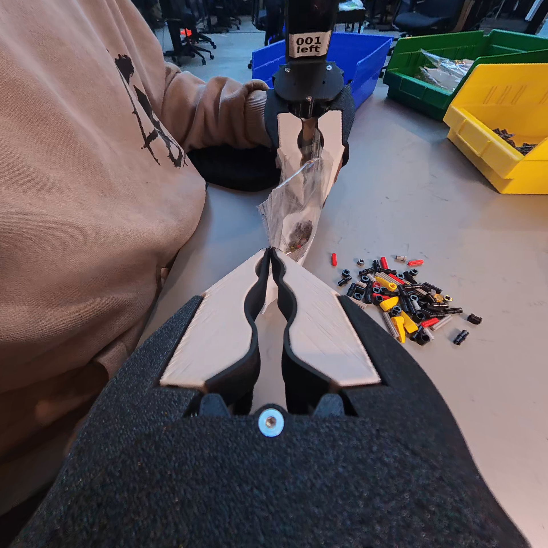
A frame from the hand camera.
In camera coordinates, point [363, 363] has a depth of 7 cm.
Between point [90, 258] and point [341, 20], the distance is 280 cm.
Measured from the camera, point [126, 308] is 19 cm away.
